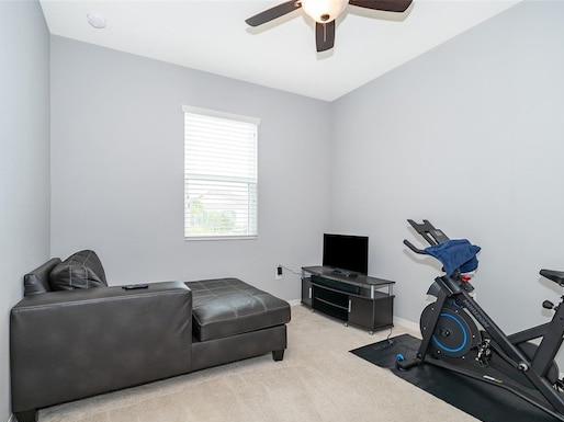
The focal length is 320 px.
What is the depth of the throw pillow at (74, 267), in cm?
215.4
